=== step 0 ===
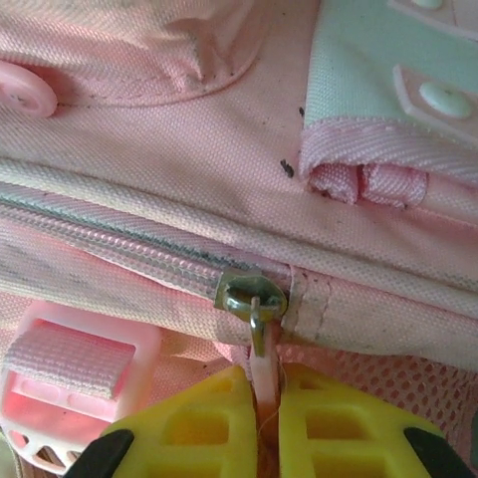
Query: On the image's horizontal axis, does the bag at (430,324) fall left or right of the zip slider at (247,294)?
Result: Right.
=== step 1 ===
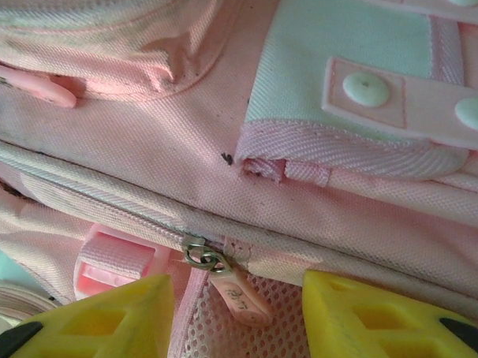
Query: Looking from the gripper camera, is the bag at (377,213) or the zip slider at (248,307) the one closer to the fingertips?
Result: The zip slider.
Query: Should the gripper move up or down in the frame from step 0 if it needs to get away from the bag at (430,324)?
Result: Down.
